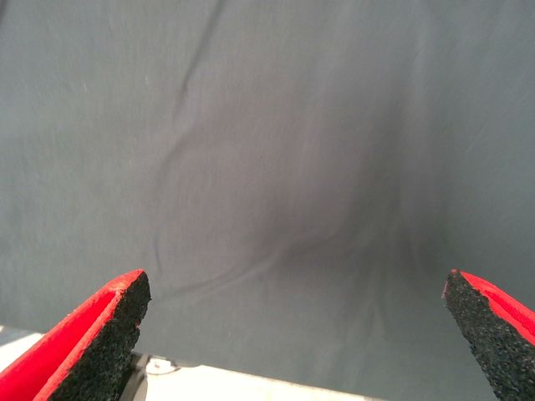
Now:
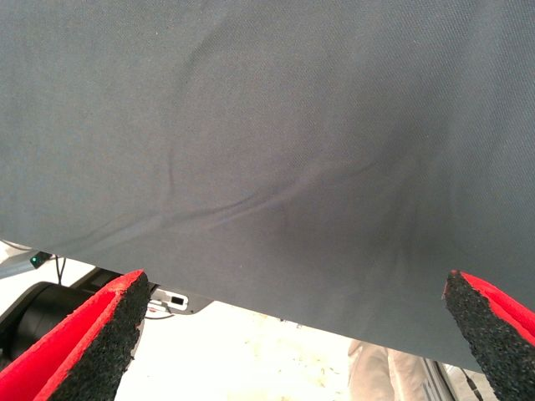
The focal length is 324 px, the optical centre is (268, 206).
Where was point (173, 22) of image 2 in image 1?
[149, 131]
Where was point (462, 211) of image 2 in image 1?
[426, 267]
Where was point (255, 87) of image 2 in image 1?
[225, 177]
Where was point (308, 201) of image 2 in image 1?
[284, 270]
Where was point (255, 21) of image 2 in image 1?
[219, 125]
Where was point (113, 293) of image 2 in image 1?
on the gripper
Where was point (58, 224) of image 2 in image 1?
[57, 308]
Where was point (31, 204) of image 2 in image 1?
[30, 292]
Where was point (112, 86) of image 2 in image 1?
[100, 186]
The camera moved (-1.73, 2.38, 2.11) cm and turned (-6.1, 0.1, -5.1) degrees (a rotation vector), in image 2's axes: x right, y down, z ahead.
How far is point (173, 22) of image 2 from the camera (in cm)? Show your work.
In image 1: (149, 131)
Lens distortion: small
Without the rotation = (149, 131) rotated by (6.1, -0.1, 5.1) degrees = (153, 83)
Parallax in y = 83 - 22 = 61 px
Pixels from centre = 83 - 206 = -123 px
Depth = (focal length · move down - pixels from centre · move ahead) / parallax = (324 · 2.38 - (-123) · 2.11) / 61 = (771.12 - (-259.53)) / 61 = 1030.65 / 61 = 16.9 cm
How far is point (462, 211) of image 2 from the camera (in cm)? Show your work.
In image 1: (426, 267)
Lens distortion: small
Without the rotation = (426, 267) rotated by (6.1, -0.1, 5.1) degrees = (418, 245)
Parallax in x = 418 - 462 = -44 px
Pixels from centre = 418 - 268 = 150 px
Depth = (focal length · move right - pixels from centre · move ahead) / parallax = (324 · (-1.73) - 150 · 2.11) / (-44) = (-560.52 - 316.5) / (-44) = -877.02 / (-44) = 19.9 cm
